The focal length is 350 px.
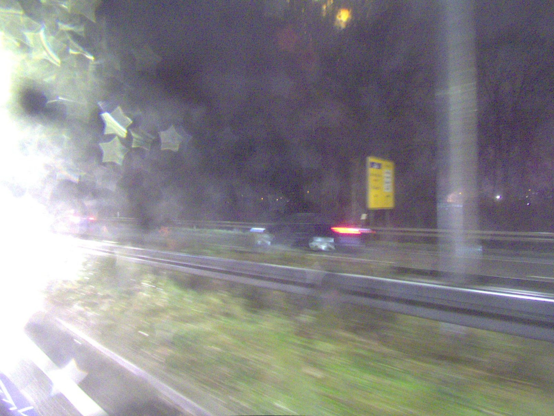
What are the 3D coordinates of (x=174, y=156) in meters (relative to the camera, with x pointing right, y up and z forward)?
(-18.77, 9.10, 63.10)

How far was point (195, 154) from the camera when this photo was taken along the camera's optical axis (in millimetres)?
57645

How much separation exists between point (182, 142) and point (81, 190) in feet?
63.9

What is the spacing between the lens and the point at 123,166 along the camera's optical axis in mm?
76980

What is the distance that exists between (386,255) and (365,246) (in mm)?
746

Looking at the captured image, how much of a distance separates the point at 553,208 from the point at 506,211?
1.53 m

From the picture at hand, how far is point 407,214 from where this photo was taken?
1765 centimetres

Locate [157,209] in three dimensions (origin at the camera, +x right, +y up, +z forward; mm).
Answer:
(-12404, -118, 35816)

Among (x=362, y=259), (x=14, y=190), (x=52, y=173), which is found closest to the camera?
(x=362, y=259)

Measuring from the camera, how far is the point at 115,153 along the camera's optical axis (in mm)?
76120

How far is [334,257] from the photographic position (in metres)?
11.2

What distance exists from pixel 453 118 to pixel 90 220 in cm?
3103

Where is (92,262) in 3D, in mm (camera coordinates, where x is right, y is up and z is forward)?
(-3898, -1110, 7234)

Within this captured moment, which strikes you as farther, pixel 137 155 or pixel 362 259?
pixel 137 155

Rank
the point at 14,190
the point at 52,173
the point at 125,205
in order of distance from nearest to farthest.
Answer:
the point at 125,205 < the point at 52,173 < the point at 14,190

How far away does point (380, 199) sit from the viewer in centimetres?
1570

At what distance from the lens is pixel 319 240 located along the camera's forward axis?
12155 millimetres

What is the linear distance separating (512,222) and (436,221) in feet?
9.67

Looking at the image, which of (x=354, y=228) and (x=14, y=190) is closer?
(x=354, y=228)

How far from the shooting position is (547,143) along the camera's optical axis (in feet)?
105

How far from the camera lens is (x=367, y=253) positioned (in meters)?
11.1

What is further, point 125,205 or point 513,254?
point 125,205

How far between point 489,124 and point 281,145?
65.4ft
